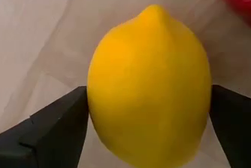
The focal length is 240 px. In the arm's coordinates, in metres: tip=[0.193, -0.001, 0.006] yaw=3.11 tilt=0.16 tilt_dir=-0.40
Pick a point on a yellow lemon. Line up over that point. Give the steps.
Yellow lemon: pixel (149, 89)
Going straight down, the gripper lands at: (147, 100)
Offset right in the image ≈ 0.003 m
Offset up in the image ≈ 0.015 m
Image right, in the arm's axes = (cos(yaw), sin(yaw)) = (cos(3.11), sin(3.11)) = (-1.000, 0.032)
Image up, in the arm's axes = (-sin(yaw), cos(yaw)) = (-0.032, -1.000)
Move = offset right × image right + offset up × image up = 0.003 × (-1.000, 0.032) + 0.015 × (-0.032, -1.000) = (-0.003, -0.015) m
Target = tip + move = (0.193, -0.001) + (-0.003, -0.015) = (0.190, -0.016) m
Distance to move = √((-0.003)² + (-0.015)²) = 0.015 m
Lined up before moving (within 0.02 m)? 0.015 < 0.02, so yes
